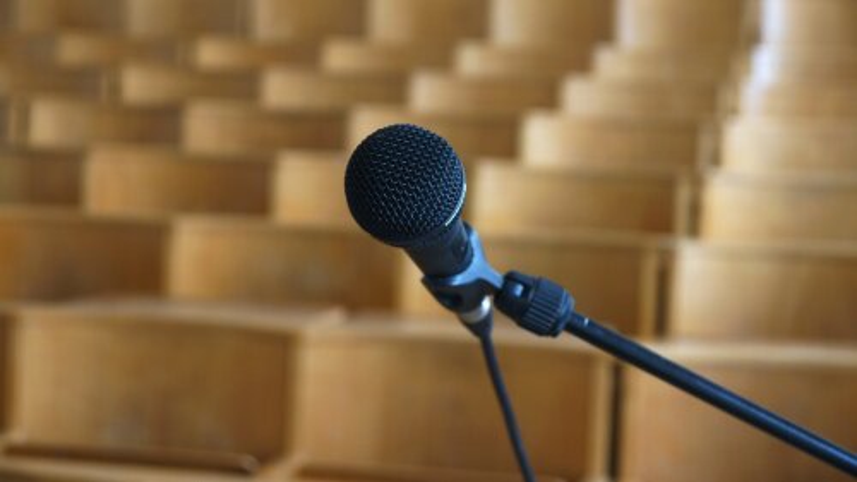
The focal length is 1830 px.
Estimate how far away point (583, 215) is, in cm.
392.8
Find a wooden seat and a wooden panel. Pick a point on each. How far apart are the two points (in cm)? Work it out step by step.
Wooden seat: pixel (148, 397), depth ~ 332.2 cm
Wooden panel: pixel (449, 400), depth ~ 320.9 cm
Difference across the image ~ 54.6 cm
Depth difference = 332.2 - 320.9 = 11.3 cm
Straight-line distance = sqrt(difference across the image**2 + depth difference**2) = sqrt(54.6**2 + 11.3**2) = 55.8 cm
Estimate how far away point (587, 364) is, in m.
3.144
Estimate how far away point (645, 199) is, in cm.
388.8
